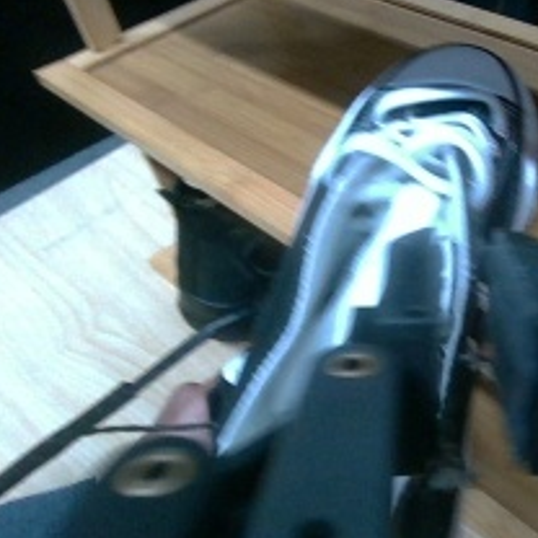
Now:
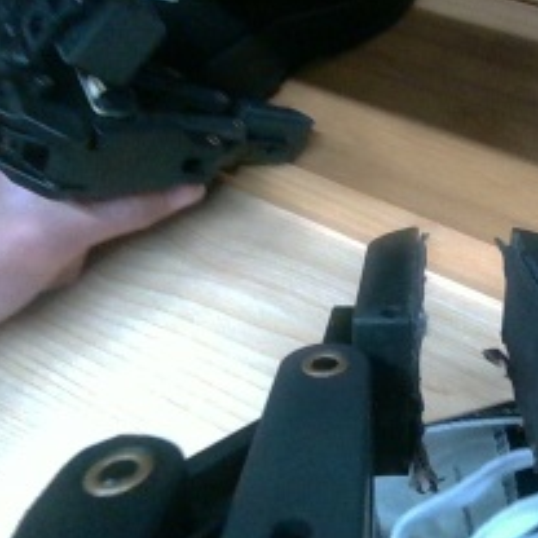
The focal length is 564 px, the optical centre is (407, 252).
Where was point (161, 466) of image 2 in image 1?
on the gripper
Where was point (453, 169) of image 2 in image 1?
hidden
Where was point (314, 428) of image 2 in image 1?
on the gripper
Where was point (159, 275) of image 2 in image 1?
hidden
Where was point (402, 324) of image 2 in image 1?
on the gripper
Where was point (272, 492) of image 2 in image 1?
on the gripper
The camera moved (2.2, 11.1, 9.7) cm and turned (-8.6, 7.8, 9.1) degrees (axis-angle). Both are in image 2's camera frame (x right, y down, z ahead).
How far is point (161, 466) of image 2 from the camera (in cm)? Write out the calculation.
Same point in image 1: it moves with the camera, so can't triangulate
Estimated depth ≈ 5.6 cm
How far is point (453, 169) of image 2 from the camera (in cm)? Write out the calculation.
Same point in image 1: hidden, so can't triangulate
Estimated depth ≈ 29.0 cm
